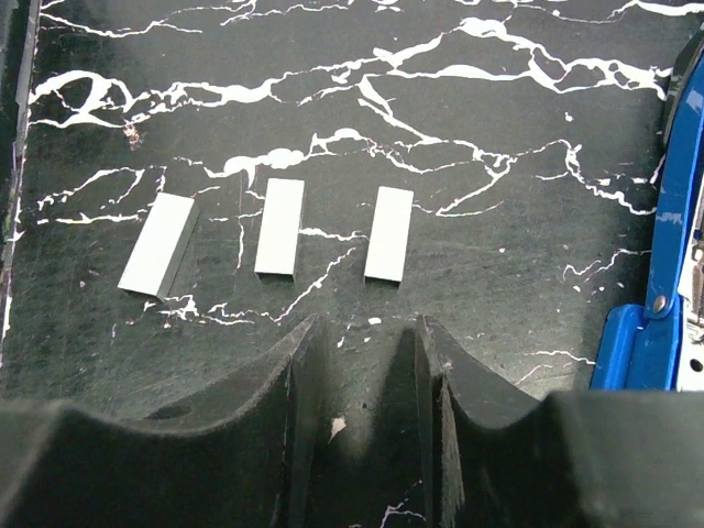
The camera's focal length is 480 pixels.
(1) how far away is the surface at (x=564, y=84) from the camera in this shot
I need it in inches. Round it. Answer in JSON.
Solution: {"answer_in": 8}
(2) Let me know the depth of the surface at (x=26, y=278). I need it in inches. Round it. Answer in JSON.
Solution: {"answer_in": 6}
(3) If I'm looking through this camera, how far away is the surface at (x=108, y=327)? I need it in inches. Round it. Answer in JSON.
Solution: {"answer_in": 6}
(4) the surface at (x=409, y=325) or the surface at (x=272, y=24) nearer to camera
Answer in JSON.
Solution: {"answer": "surface at (x=409, y=325)"}
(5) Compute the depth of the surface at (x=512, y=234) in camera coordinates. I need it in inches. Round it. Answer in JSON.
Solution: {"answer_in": 7}
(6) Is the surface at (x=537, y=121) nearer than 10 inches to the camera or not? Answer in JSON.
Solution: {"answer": true}
